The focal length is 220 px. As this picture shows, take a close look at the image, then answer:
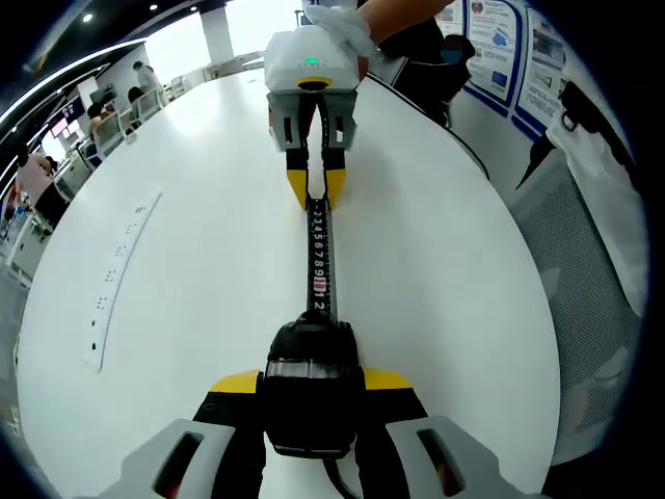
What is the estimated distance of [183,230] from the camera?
0.817 ft

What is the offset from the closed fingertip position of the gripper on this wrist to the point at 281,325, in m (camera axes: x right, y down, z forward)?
(-0.037, -0.004, 0.068)

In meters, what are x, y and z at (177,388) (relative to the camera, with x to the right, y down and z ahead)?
(-0.133, 0.117, 0.150)

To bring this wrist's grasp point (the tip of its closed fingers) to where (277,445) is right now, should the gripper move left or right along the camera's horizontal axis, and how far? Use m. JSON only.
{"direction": "left", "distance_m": 0.023}

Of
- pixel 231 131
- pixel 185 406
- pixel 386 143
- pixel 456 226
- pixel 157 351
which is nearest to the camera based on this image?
pixel 185 406

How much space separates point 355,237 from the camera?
0.230 meters

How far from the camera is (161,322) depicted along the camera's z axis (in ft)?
0.603

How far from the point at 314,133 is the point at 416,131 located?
221mm

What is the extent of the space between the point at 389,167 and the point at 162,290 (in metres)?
0.345

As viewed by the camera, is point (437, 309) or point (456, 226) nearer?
point (437, 309)

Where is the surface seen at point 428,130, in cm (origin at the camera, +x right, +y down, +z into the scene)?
(24.7, -30.0, 38.8)

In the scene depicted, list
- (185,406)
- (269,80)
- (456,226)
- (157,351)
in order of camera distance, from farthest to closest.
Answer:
1. (456,226)
2. (157,351)
3. (185,406)
4. (269,80)

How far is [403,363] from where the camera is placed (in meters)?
0.161

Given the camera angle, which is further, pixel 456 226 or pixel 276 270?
pixel 456 226

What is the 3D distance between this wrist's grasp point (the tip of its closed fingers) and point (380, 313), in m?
0.088

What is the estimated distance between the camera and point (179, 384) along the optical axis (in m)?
0.152

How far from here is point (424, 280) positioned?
0.658 ft

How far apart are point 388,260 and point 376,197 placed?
94 mm

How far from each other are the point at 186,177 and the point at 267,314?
30.1 cm

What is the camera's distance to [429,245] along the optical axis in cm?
22.1

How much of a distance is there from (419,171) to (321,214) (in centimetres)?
19.0

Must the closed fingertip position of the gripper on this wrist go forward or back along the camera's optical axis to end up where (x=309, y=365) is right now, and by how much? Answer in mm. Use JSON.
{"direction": "back", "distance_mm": 30}

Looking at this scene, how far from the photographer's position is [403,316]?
0.600 ft

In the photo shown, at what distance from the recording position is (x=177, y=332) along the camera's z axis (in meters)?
0.179

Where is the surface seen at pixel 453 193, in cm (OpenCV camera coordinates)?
(19.7, -10.1, 26.9)

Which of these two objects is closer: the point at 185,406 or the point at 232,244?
the point at 185,406

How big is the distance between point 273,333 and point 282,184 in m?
0.195
